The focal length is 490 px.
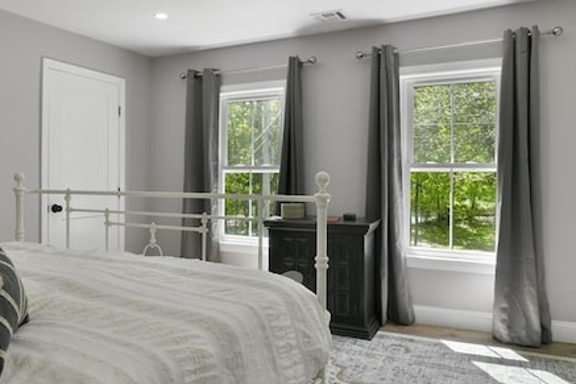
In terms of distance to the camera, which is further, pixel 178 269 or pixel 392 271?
pixel 392 271

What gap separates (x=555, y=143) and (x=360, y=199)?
4.64 feet

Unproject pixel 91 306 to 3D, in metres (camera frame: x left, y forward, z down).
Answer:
(0.57, 1.37, 0.33)

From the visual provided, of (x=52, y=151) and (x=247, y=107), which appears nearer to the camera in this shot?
(x=52, y=151)

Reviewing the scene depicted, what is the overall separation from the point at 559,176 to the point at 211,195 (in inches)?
100

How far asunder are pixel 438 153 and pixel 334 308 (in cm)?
145

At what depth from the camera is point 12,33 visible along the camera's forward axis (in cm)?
347

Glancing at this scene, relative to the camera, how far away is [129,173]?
4.63 metres

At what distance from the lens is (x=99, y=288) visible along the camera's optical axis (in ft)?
5.06

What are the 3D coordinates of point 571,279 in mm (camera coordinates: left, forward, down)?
(-1932, 3532, 597)

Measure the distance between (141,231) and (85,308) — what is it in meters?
3.49

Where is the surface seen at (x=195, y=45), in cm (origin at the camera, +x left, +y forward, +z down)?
(86, 449, -136)

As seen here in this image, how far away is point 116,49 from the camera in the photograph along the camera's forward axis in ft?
14.6

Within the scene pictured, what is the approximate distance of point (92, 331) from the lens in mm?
1157

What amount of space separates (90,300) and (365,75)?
124 inches

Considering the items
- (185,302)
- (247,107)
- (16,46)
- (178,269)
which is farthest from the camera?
(247,107)

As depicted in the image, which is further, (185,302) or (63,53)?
(63,53)

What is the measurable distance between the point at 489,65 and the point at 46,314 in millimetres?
3451

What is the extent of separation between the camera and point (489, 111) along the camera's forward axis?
3.79 metres

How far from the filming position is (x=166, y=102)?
4830mm

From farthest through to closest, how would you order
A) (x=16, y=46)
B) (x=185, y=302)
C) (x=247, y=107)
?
(x=247, y=107), (x=16, y=46), (x=185, y=302)

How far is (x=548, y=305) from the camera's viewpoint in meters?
3.55

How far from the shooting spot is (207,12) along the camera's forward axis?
3.60m
